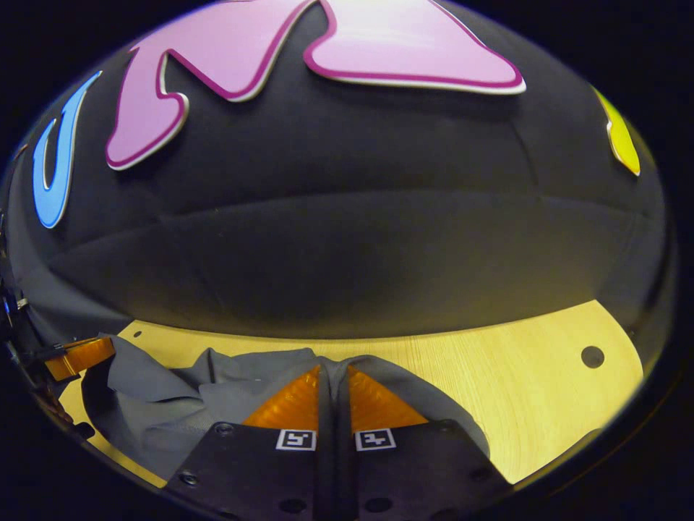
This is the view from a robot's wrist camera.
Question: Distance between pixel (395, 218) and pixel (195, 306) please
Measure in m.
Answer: The Euclidean distance from pixel (395, 218) to pixel (195, 306) measures 0.303 m.

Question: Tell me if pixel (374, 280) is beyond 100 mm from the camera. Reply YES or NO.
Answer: YES

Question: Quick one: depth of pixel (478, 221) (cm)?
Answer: Along the camera's viewing axis, pixel (478, 221) is 17.0 cm out.

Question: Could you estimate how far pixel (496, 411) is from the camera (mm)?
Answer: Seen from the camera, pixel (496, 411) lies at a depth of 161 mm.

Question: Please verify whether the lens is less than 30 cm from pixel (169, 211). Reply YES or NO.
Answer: YES

